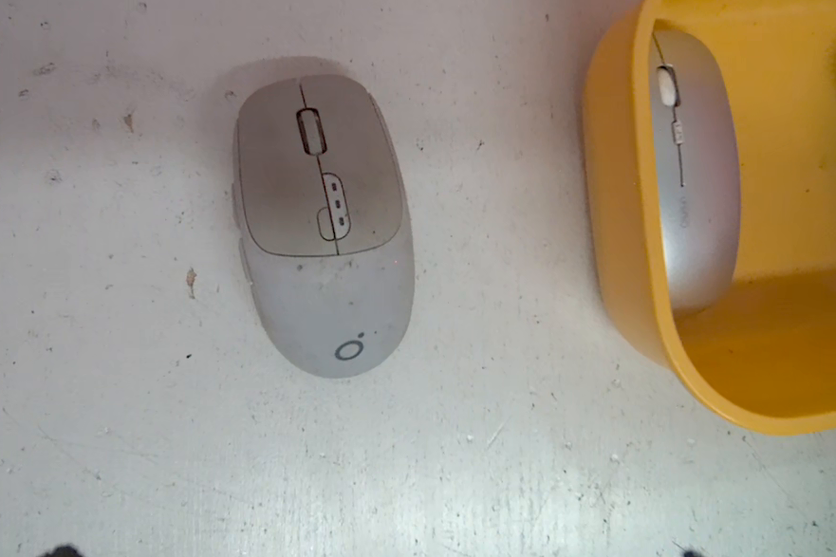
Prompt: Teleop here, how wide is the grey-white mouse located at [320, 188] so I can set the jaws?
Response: 6.0cm

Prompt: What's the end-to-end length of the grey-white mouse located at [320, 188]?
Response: 10.7cm

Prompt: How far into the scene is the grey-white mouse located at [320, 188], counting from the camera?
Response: 22.4cm

